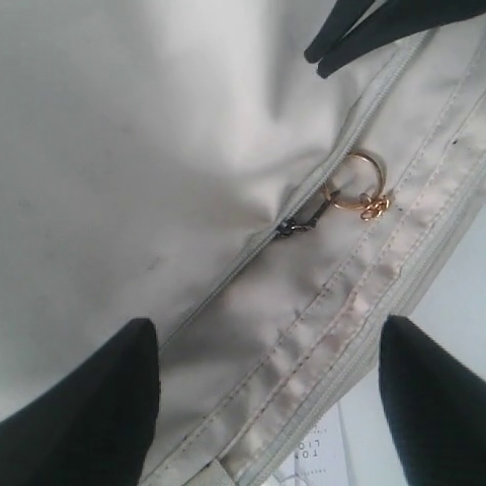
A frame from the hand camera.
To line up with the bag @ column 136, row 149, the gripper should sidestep left.
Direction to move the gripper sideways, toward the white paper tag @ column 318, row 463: right.
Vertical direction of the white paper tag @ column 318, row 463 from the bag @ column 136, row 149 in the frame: down
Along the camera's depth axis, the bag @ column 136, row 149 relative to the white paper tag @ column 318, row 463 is closer.
